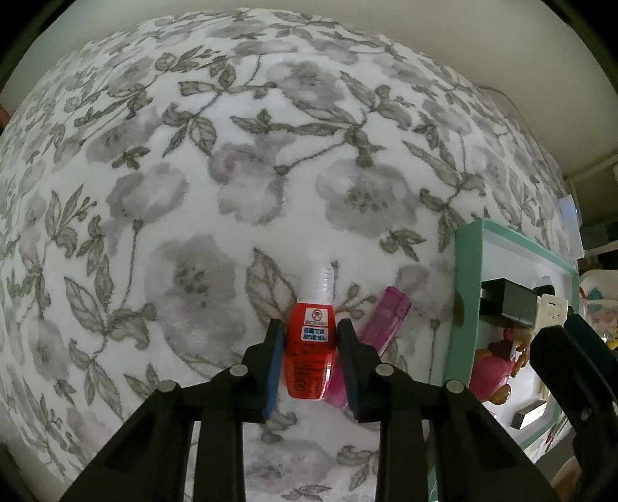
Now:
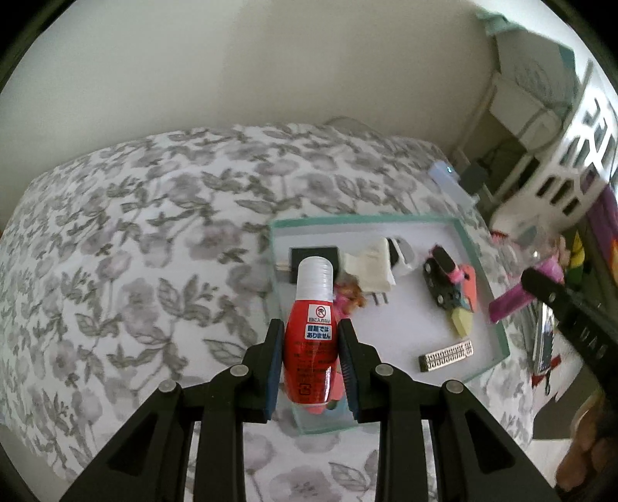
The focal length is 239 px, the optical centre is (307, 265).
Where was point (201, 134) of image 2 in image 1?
[328, 24]
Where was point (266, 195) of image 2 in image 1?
[444, 154]
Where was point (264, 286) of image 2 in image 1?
[439, 311]
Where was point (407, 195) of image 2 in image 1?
[549, 223]
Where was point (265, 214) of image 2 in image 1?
[449, 186]
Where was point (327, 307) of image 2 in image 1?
moved
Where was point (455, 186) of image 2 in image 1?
[576, 231]
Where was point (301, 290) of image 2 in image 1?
moved
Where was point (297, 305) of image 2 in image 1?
moved
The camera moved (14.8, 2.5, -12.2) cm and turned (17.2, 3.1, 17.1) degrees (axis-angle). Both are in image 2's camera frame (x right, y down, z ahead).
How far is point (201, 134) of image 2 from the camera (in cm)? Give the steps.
Same point in image 1: (328, 24)
Lens distortion: too large to triangulate
Estimated depth ≈ 39.9 cm
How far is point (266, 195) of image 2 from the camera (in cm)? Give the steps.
Same point in image 1: (444, 154)
Lens distortion: too large to triangulate
Estimated depth ≈ 33.0 cm
